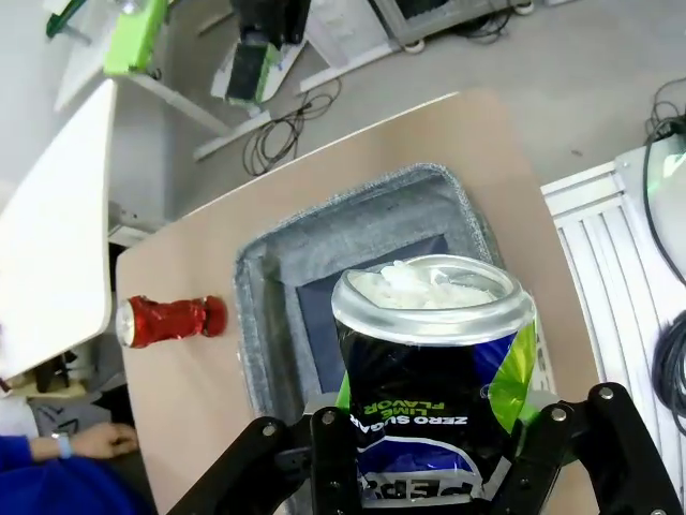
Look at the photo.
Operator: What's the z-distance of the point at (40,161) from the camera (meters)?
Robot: Roughly 0.883 m
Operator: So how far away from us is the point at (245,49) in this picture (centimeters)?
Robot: Roughly 19.3 cm
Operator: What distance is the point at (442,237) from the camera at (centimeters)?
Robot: Roughly 34.5 cm
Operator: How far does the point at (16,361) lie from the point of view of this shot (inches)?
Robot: Roughly 30.7 in
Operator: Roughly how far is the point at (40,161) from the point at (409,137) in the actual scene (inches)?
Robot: Roughly 43.7 in
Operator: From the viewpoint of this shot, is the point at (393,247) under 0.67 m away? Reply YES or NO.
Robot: YES
